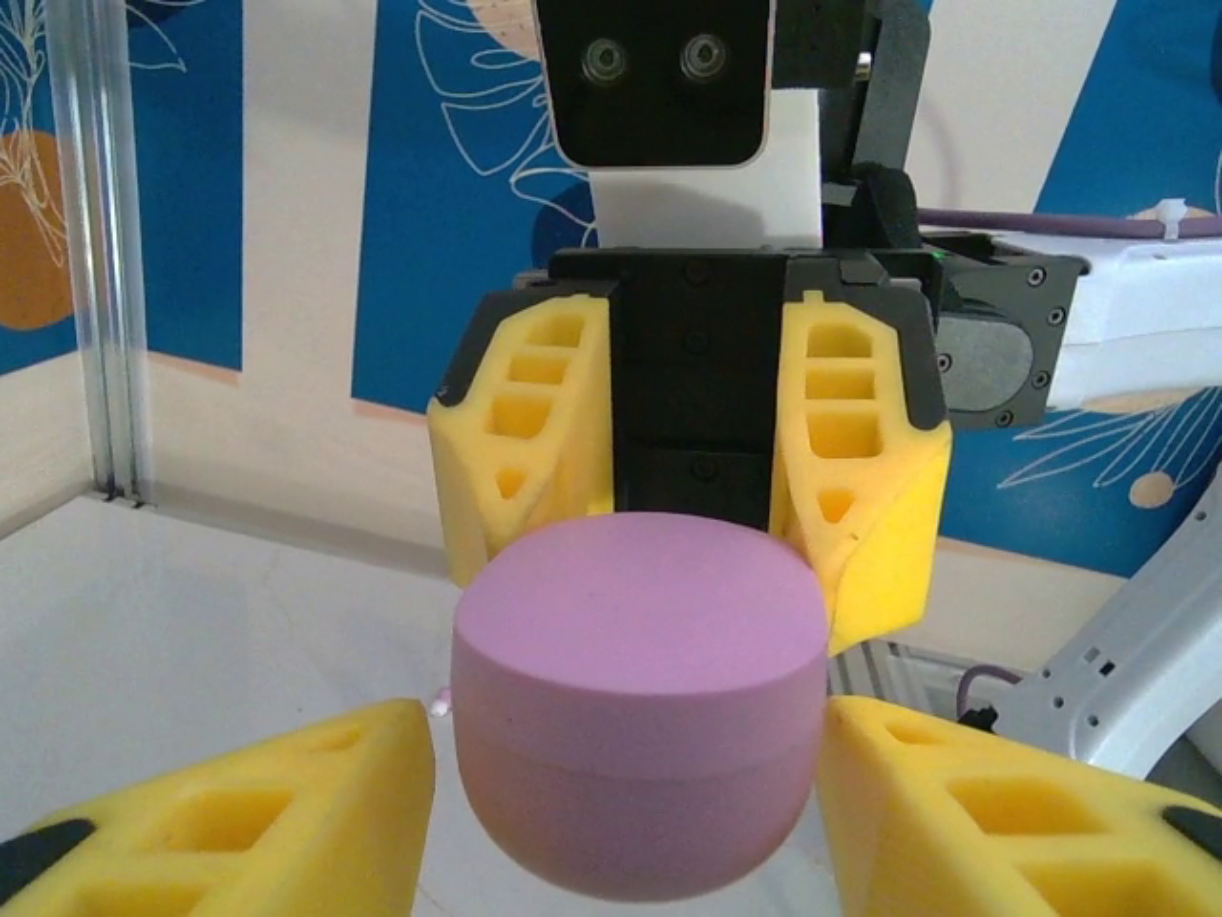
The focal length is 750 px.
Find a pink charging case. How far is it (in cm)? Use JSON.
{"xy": [638, 679], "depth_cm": 6.3}
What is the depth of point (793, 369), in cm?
12.3
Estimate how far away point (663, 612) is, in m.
0.07
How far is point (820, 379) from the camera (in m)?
0.12
